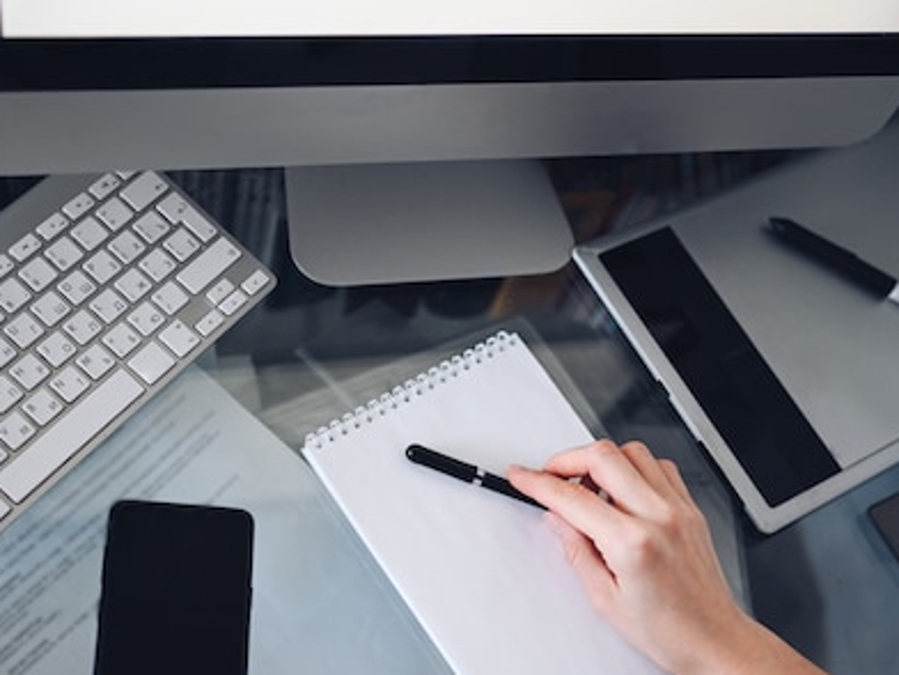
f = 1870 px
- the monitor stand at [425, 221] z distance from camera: 43.3 inches
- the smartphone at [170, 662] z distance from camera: 38.0 inches
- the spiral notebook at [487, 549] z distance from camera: 39.1 inches
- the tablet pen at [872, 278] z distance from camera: 43.8 inches
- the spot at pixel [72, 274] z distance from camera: 40.1 inches
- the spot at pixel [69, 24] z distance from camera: 34.9 inches
